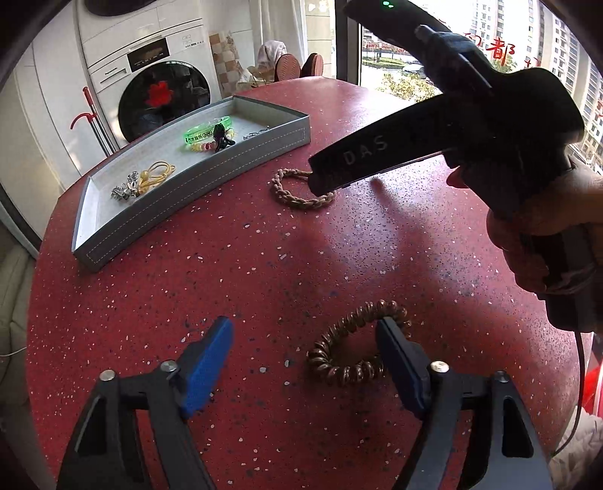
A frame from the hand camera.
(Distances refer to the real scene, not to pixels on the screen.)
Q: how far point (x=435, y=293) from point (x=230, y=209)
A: approx. 177 millimetres
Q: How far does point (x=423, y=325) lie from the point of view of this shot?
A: approx. 127 millimetres
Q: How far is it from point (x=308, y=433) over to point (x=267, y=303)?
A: approx. 83 millimetres
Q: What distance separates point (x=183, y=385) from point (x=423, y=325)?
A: approx. 132 millimetres
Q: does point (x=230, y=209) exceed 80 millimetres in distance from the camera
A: yes
